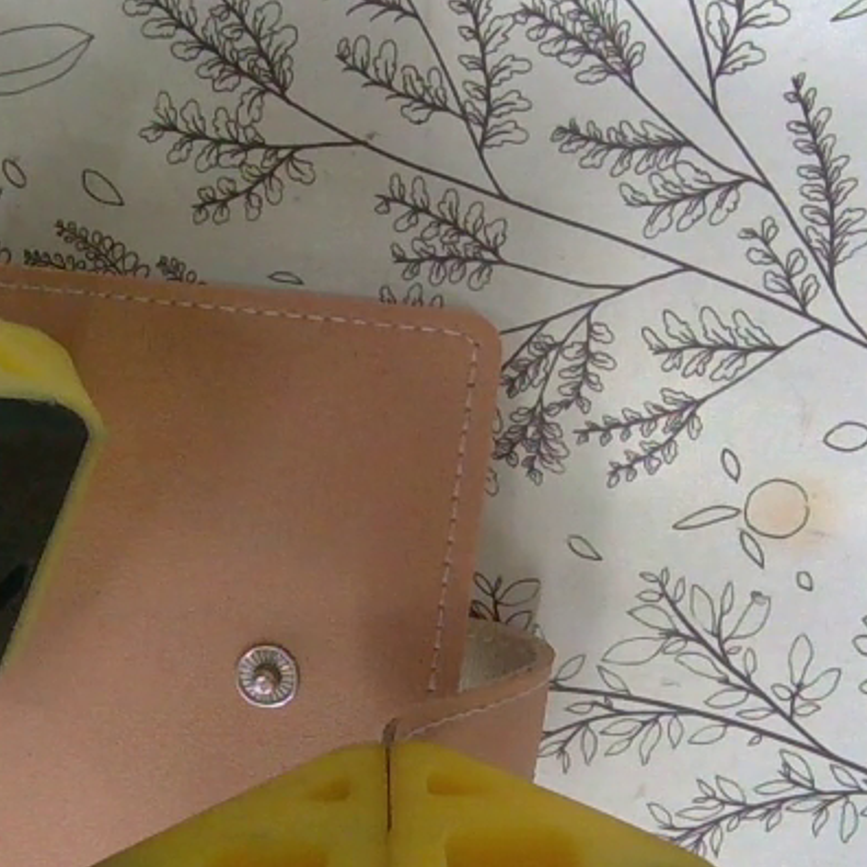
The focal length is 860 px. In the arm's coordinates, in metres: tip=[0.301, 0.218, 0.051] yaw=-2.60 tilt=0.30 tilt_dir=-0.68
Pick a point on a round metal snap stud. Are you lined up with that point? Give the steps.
Round metal snap stud: pixel (266, 677)
Going straight down, the gripper lands at: (403, 691)
Gap right in the picture ≈ -0.019 m
Gap up in the picture ≈ 0.002 m
Picture right, in the arm's axes = (cos(yaw), sin(yaw)) = (cos(-2.60), sin(-2.60)) = (-0.857, -0.516)
Picture up, in the arm's axes = (-sin(yaw), cos(yaw)) = (0.516, -0.857)
Move = gap right × picture right + gap up × picture up = -0.019 × (-0.857, -0.516) + 0.002 × (0.516, -0.857) = (0.017, 0.008) m
Goal = tip + move = (0.301, 0.218) + (0.017, 0.008) = (0.318, 0.226) m
Distance to move = √(0.017² + 0.008²) = 0.019 m
Lined up (within 0.02 m)? 0.019 < 0.02, so yes
